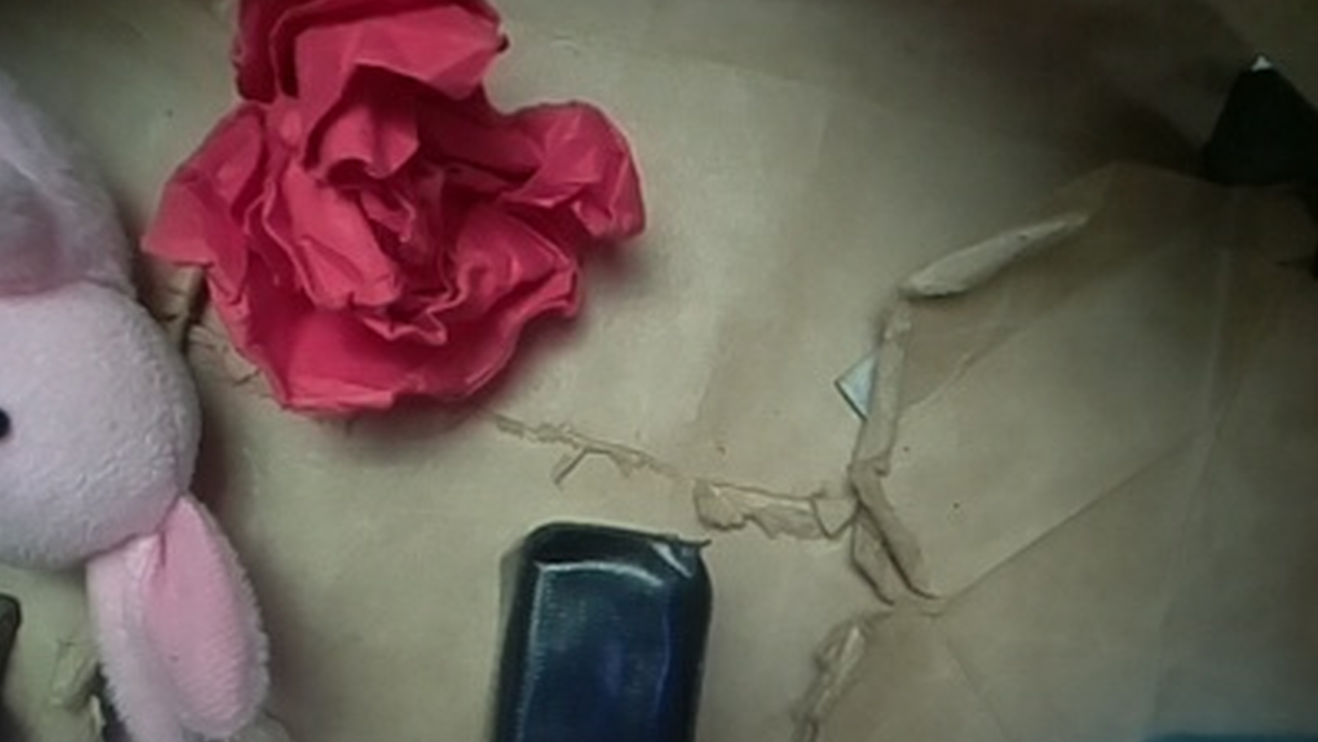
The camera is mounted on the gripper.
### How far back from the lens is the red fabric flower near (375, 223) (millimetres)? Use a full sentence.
In camera coordinates, the red fabric flower near (375, 223) has a depth of 127 millimetres.

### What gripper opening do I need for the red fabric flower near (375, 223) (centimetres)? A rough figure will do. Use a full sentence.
From the image, the width of the red fabric flower near (375, 223) is estimated at 5 centimetres.

